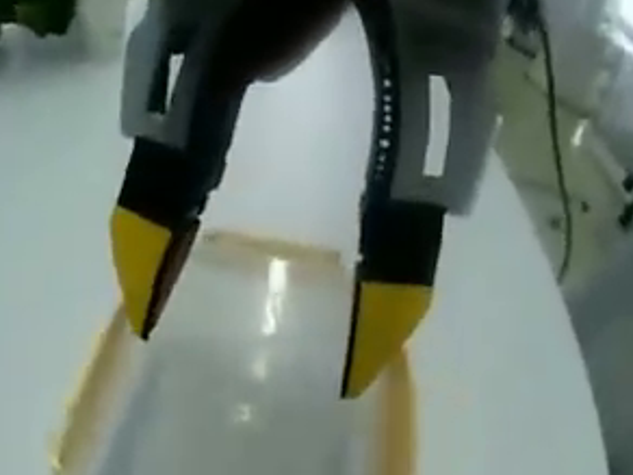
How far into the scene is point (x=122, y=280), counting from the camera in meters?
Maybe 0.139 meters.

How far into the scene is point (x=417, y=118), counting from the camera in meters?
Maybe 0.116 meters.

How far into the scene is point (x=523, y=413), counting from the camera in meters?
Maybe 0.249 meters.

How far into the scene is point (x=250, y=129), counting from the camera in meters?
Maybe 0.428 meters.

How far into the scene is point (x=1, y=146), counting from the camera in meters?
Maybe 0.353 meters.

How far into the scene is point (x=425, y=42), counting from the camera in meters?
Maybe 0.107 meters.

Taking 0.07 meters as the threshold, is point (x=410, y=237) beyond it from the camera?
yes

